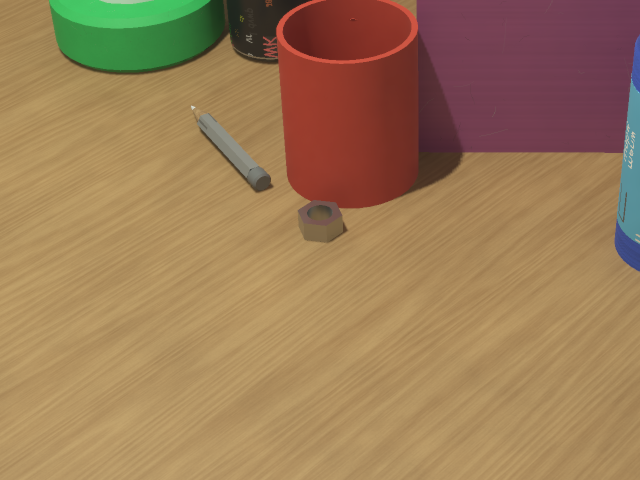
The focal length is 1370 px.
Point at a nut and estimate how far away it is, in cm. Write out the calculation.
Position in the image: (320, 221)
Endpoints: (298, 221), (342, 221)
Apparent span = 342 - 298 = 44 px
True span ≈ 2.1 cm
Distance = focal length × true span / apparent span = 1370 × 2.1 / 44 = 65.4 cm
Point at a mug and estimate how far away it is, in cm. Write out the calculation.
Position in the image: (350, 101)
Endpoints: (282, 104), (417, 103)
Apparent span = √((417 - 282)² + (104 - 103)²) = 135 px
True span ≈ 6.5 cm
Distance = focal length × true span / apparent span = 1370 × 6.5 / 135 = 66.0 cm
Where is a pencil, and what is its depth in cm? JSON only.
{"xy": [232, 150], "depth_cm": 70.3}
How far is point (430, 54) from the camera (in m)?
0.675
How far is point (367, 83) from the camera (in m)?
0.632
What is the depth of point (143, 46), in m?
0.775
